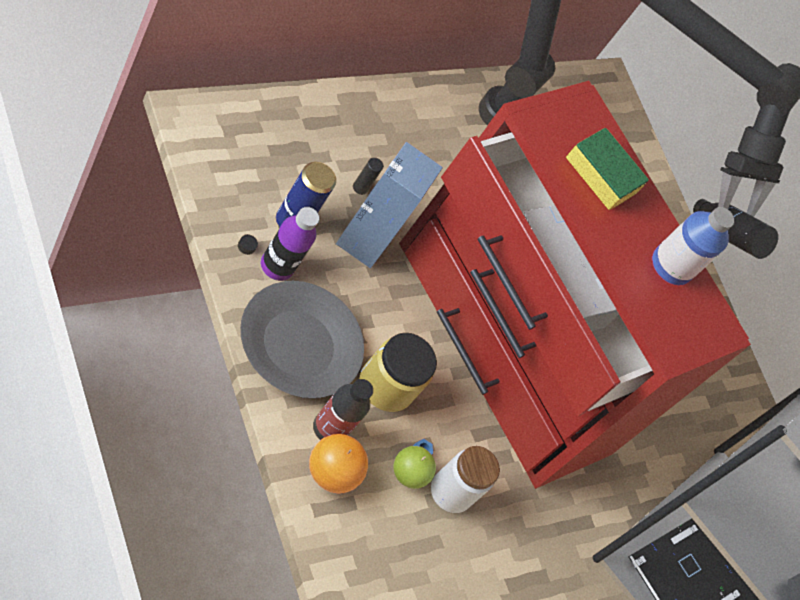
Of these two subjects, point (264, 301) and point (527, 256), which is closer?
point (527, 256)

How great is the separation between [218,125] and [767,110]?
0.846m

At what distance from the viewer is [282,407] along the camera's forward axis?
2230 mm

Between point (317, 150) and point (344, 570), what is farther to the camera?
point (317, 150)

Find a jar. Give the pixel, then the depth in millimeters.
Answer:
(399, 371), 2212 millimeters

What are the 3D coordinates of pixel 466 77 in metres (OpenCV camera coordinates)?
(0.112, -0.376, 2.655)

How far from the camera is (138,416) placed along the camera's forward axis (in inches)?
120.80

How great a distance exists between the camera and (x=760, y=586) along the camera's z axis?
208.9cm

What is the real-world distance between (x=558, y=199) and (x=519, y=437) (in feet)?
1.302

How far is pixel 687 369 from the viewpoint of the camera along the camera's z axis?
2.031m

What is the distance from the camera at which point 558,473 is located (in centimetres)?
229.7

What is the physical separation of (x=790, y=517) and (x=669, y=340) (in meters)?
0.331

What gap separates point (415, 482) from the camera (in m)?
2.209

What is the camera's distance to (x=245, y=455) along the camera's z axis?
3115mm

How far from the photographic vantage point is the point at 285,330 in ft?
7.501

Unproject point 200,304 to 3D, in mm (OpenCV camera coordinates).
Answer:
(-411, 9, 3237)

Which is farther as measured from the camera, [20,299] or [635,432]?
[635,432]

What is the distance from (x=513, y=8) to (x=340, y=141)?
1.309 feet

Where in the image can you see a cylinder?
(368, 175)
